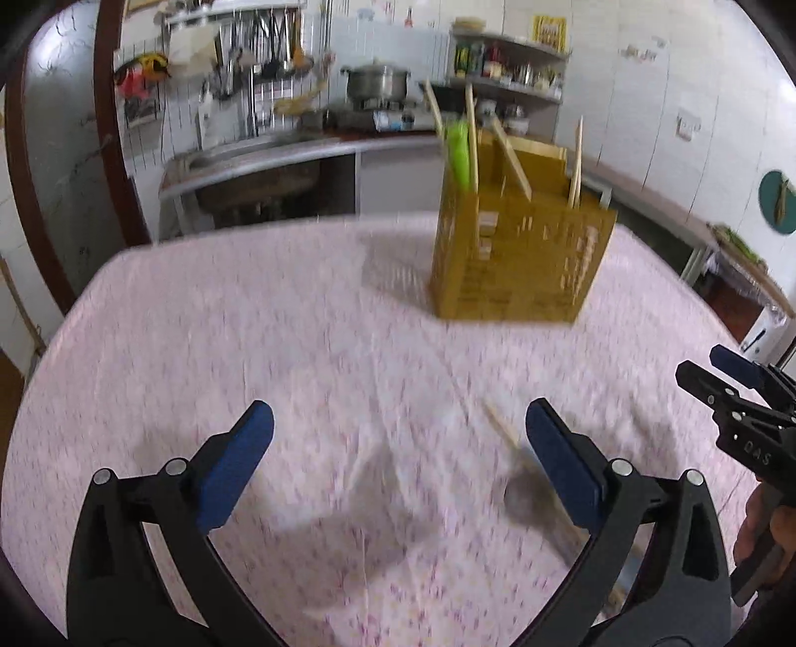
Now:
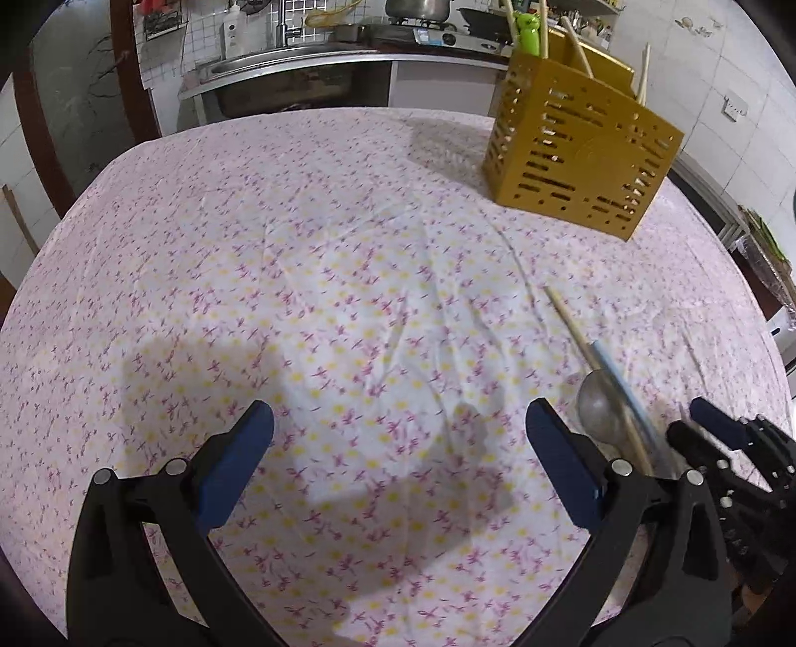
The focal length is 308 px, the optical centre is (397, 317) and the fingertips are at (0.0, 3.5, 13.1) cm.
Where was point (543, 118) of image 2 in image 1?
[476, 237]
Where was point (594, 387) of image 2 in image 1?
[522, 482]
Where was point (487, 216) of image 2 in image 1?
[429, 341]
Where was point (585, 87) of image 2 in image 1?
[508, 204]
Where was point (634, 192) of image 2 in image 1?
[571, 280]
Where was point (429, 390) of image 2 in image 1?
[378, 502]
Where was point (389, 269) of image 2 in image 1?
[344, 406]
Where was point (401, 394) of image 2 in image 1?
[357, 506]
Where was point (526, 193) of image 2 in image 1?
[466, 305]
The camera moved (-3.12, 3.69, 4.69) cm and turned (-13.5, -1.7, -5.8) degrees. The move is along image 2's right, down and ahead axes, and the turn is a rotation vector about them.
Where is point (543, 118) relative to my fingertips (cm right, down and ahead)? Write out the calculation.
Same point in image 1: (476, 237)
Lens distortion: too large to triangulate
Depth ≈ 16.8 cm
Right of the camera ≈ 10.4 cm
Down from the camera ≈ -14.3 cm
Offset = (right, down, depth) - fingertips = (10.4, -14.3, 16.8) - (0.0, 3.5, 13.1) = (10.4, -17.8, 3.7) cm
Between the fingers? no
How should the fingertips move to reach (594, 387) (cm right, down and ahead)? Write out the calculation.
Same point in image 1: (522, 482)
Lens distortion: too large to triangulate
Depth ≈ 14.9 cm
Right of the camera ≈ 11.4 cm
Down from the camera ≈ 4.1 cm
Offset = (right, down, depth) - fingertips = (11.4, 4.1, 14.9) - (0.0, 3.5, 13.1) = (11.4, 0.6, 1.8) cm
Between the fingers? no
